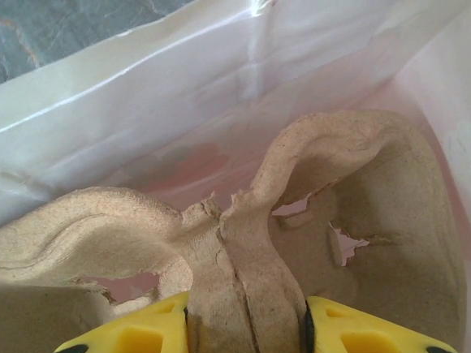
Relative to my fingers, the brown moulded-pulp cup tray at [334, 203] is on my right.
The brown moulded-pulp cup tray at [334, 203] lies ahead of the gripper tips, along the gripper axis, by 5.8 centimetres.
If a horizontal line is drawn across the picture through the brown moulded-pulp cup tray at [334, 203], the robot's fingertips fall below it.
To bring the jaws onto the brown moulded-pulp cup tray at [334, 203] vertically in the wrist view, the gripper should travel 0.6 centimetres up.
